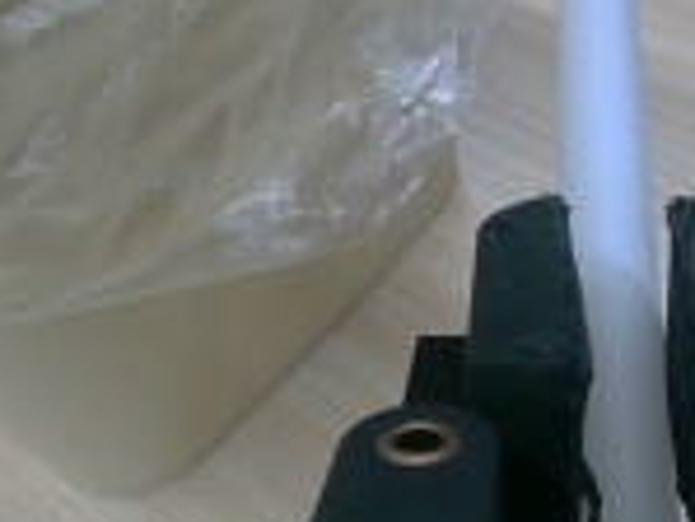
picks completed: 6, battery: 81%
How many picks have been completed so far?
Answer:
So far, 6 picks have been completed.
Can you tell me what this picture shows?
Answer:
A black gripper has a pale rod between its fingers, next to a beige bin lined with a clear plastic bag on a light wood-look surface.
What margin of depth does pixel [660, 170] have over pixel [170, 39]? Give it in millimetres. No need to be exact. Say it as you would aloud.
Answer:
One hundred nineteen millimetres
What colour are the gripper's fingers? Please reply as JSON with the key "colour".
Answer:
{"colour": "black"}
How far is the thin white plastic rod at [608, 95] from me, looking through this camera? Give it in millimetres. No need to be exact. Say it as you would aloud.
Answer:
One hundred thirty-seven millimetres
